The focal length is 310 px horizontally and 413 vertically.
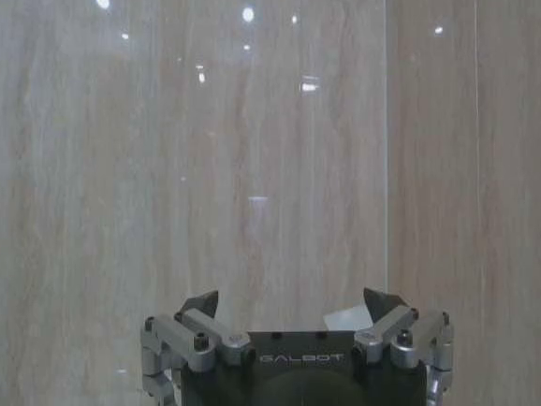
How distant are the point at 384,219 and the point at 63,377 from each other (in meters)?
0.62

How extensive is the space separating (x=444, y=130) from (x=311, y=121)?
0.25 m

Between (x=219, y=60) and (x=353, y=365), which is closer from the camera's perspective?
(x=353, y=365)

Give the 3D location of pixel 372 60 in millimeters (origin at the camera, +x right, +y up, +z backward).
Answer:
(212, 224, -626)

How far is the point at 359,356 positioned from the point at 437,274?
0.39 m

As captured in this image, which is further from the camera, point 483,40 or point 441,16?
point 441,16

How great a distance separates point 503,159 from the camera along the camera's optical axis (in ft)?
1.10

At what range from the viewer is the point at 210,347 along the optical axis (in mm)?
126

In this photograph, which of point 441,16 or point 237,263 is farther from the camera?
point 237,263

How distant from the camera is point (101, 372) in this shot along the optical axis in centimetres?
53.8

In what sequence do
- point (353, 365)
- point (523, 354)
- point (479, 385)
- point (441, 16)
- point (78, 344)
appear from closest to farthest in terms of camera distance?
point (353, 365)
point (523, 354)
point (479, 385)
point (441, 16)
point (78, 344)

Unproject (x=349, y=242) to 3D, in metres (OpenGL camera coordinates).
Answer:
(0.155, -0.058, -0.587)

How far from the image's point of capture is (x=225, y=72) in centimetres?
60.1

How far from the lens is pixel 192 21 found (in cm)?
60.3

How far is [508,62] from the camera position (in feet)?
1.08

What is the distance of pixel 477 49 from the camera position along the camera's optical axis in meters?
0.38

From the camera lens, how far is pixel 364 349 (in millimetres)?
127

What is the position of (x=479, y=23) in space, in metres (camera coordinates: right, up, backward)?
(0.266, 0.171, -0.374)

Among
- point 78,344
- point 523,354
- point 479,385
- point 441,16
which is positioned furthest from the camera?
point 78,344

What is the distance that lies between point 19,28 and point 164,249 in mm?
407

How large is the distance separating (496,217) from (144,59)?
605mm

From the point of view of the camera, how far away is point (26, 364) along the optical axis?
52.8 centimetres

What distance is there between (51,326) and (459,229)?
673mm
